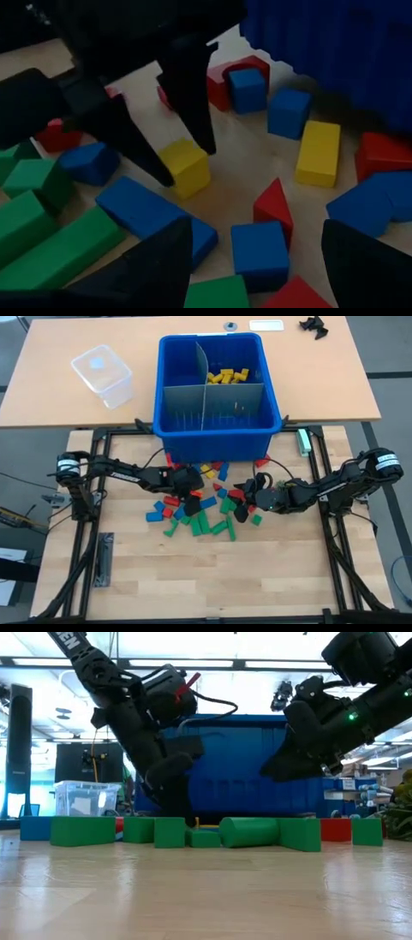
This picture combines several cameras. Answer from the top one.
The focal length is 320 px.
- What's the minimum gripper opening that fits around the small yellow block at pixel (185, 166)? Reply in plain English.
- Around 0.028 m across.
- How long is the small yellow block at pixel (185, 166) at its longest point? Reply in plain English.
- 0.041 m.
